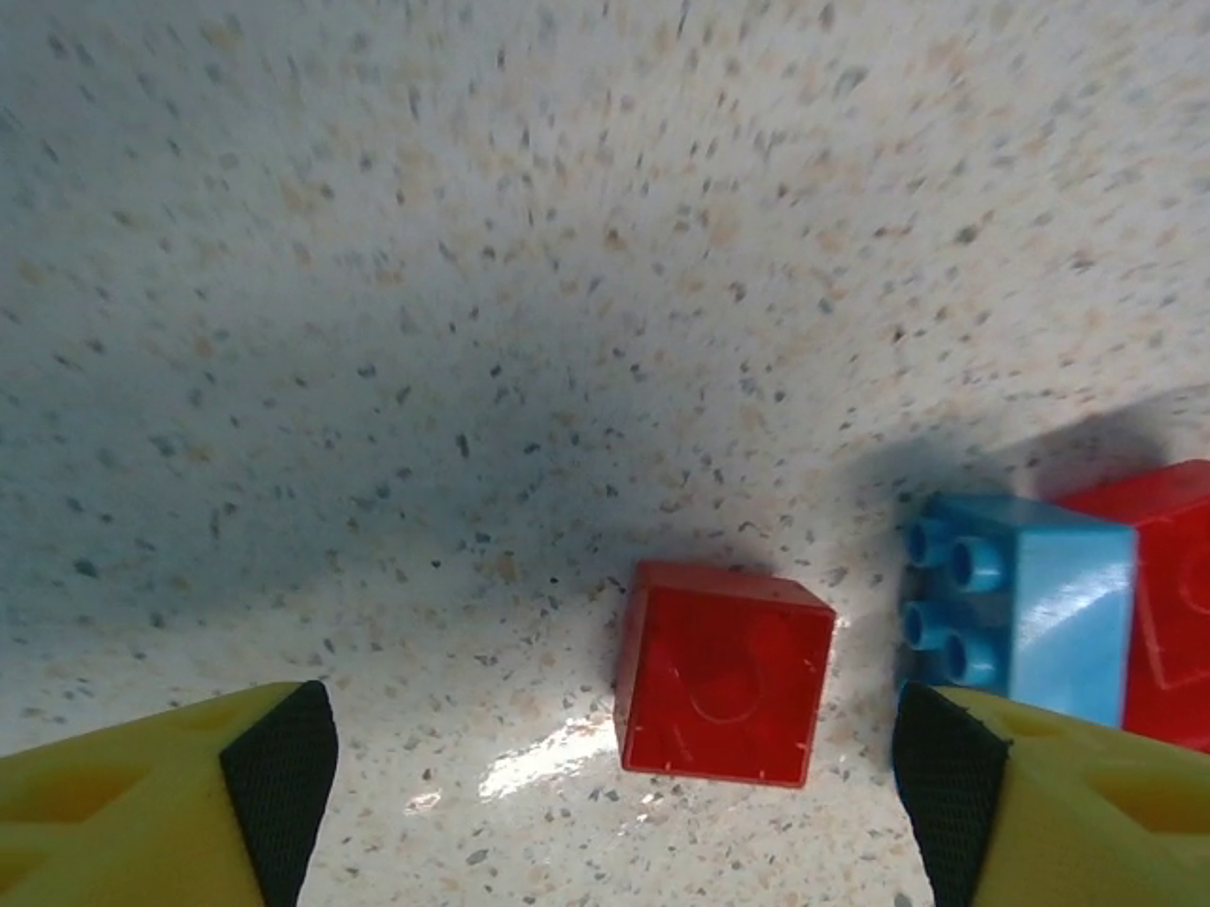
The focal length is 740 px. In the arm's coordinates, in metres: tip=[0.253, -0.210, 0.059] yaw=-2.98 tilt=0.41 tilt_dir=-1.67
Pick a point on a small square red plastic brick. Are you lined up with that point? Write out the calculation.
Small square red plastic brick: at (723, 671)
Going straight down, the gripper lands at: (588, 610)
Error right in the picture ≈ 0.021 m
Error up in the picture ≈ -0.004 m
Picture right, in the arm's axes = (cos(yaw), sin(yaw)) = (cos(-2.98), sin(-2.98)) = (-0.987, -0.161)
Picture up, in the arm's axes = (-sin(yaw), cos(yaw)) = (0.161, -0.987)
Move = error right × picture right + error up × picture up = 0.021 × (-0.987, -0.161) + (-0.004) × (0.161, -0.987) = (-0.021, 0.001) m
Goal = tip + move = (0.253, -0.210) + (-0.021, 0.001) = (0.232, -0.209) m
Distance to move = √((-0.021)² + 0.001²) = 0.021 m
Lined up (within 0.02 m)? 0.021 ≥ 0.02, so no
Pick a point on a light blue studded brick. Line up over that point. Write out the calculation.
Light blue studded brick: at (1021, 616)
Going straight down, the gripper lands at: (588, 610)
Error right in the picture ≈ 0.067 m
Error up in the picture ≈ 0.006 m
Picture right, in the arm's axes = (cos(yaw), sin(yaw)) = (cos(-2.98), sin(-2.98)) = (-0.987, -0.161)
Picture up, in the arm's axes = (-sin(yaw), cos(yaw)) = (0.161, -0.987)
Move = error right × picture right + error up × picture up = 0.067 × (-0.987, -0.161) + 0.006 × (0.161, -0.987) = (-0.065, -0.017) m
Goal = tip + move = (0.253, -0.210) + (-0.065, -0.017) = (0.188, -0.227) m
Distance to move = √((-0.065)² + (-0.017)²) = 0.067 m
Lined up already (within 0.02 m)? 0.067 ≥ 0.02, so no
